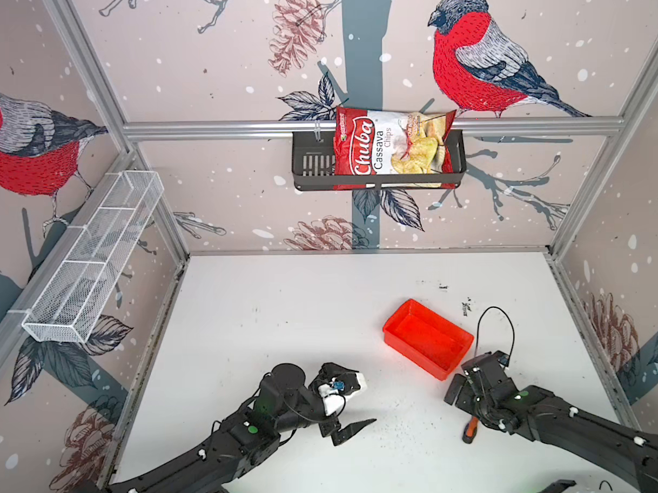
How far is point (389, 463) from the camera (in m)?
0.842
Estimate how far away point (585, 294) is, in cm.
113.7
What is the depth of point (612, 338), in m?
1.023
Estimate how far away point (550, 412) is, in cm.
58.0
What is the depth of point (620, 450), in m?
0.484
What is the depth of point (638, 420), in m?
0.935
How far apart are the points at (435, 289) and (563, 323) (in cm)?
35.0
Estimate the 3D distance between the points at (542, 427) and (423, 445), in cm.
33.0
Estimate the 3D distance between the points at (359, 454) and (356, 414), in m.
0.092
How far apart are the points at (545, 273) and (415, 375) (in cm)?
55.3
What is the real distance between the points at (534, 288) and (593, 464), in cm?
68.7
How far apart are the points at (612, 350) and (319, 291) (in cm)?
79.4
